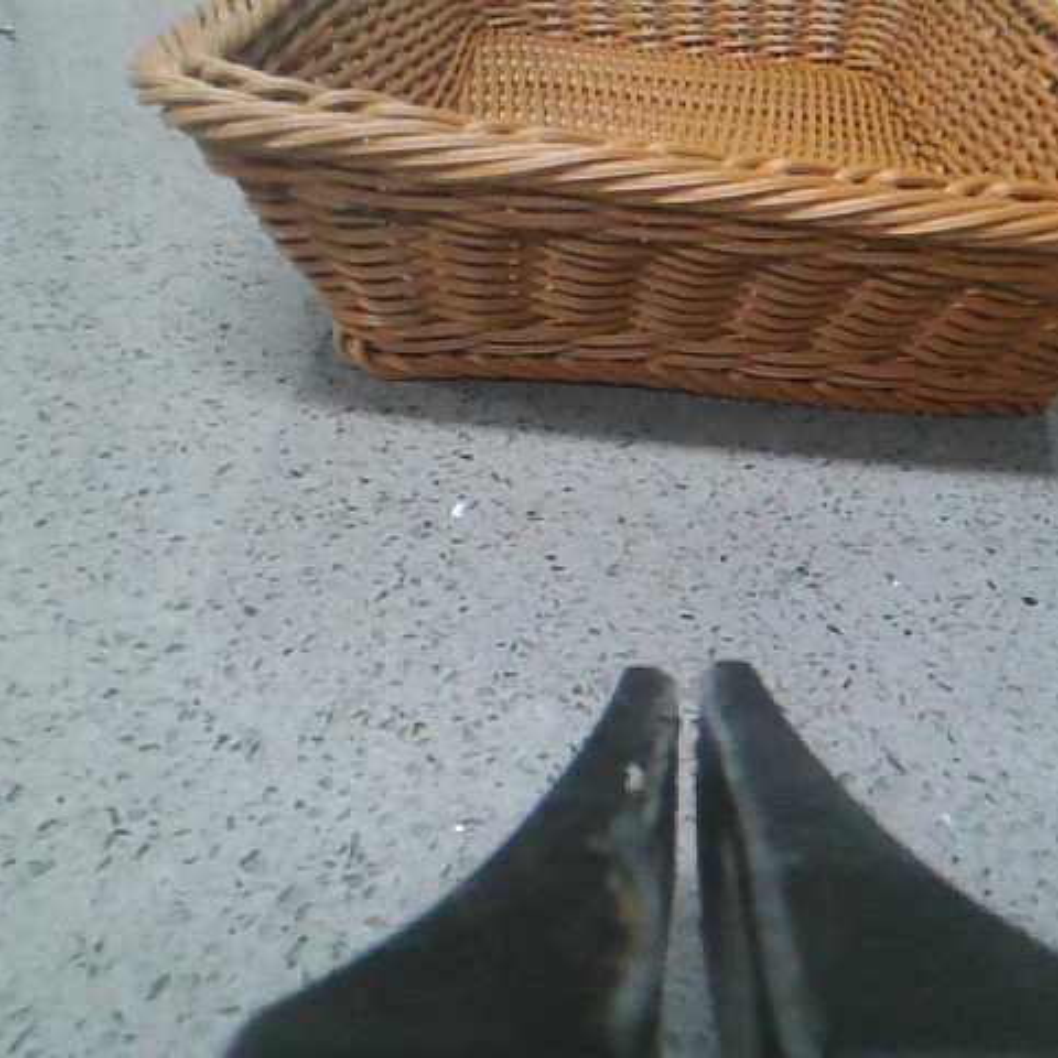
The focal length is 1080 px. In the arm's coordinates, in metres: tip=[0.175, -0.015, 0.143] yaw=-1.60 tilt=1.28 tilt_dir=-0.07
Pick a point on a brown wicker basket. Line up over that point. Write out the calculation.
Brown wicker basket: at (869, 203)
Where the gripper would land: (631, 985)
Error right in the image ≈ 0.030 m
Error up in the image ≈ 0.113 m
Image right, in the arm's axes = (cos(yaw), sin(yaw)) = (cos(-1.60), sin(-1.60)) = (-0.029, -1.000)
Image up, in the arm's axes = (-sin(yaw), cos(yaw)) = (1.000, -0.029)
Move = error right × image right + error up × image up = 0.030 × (-0.029, -1.000) + 0.113 × (1.000, -0.029) = (0.112, -0.033) m
Goal = tip + move = (0.175, -0.015) + (0.112, -0.033) = (0.287, -0.048) m
Distance to move = √(0.112² + (-0.033)²) = 0.117 m
Lined up before the move (within 0.02 m)? 0.117 ≥ 0.02, so no
